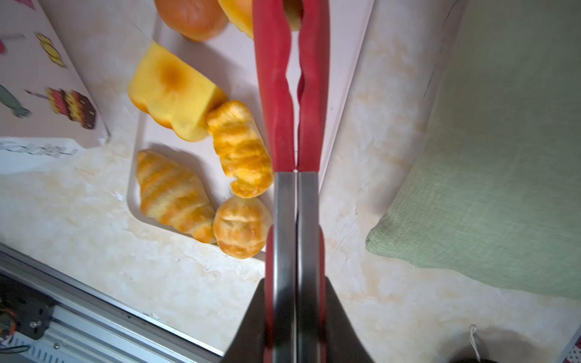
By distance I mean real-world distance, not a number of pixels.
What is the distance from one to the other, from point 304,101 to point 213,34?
0.907 feet

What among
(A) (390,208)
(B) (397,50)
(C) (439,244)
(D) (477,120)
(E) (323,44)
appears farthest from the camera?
(B) (397,50)

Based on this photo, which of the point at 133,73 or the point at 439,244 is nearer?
the point at 439,244

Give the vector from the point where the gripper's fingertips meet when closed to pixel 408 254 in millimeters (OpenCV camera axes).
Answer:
(125, 26, 124)

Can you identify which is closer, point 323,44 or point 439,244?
point 323,44

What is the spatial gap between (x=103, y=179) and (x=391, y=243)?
0.413m

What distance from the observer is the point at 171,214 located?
0.260 m

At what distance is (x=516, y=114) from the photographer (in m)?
0.163

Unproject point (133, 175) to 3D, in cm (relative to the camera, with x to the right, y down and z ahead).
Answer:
(-24.1, -0.4, 30.7)

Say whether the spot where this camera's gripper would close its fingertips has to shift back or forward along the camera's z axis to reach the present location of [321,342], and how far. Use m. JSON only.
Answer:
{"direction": "back", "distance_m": 0.033}

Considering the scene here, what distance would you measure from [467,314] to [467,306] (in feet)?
0.040

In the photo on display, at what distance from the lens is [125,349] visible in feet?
1.115

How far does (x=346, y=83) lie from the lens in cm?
27.4

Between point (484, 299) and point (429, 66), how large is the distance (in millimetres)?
317

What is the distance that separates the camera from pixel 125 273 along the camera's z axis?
326 mm

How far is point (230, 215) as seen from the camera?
256mm

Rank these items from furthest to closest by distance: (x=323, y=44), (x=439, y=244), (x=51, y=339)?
(x=51, y=339), (x=439, y=244), (x=323, y=44)

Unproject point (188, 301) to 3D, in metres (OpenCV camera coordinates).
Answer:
(-0.165, 0.183, 0.325)

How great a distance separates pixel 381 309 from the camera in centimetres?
30.6

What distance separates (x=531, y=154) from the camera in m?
0.160

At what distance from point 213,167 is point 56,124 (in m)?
0.182

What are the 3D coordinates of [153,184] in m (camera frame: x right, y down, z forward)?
(-0.176, 0.008, 0.257)

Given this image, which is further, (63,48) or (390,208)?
(63,48)

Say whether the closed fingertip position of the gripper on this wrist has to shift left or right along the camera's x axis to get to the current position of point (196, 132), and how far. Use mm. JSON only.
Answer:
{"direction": "left", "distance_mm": 120}

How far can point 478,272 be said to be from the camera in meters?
0.200

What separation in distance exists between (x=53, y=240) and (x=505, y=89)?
0.603m

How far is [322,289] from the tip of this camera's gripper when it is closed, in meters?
0.033
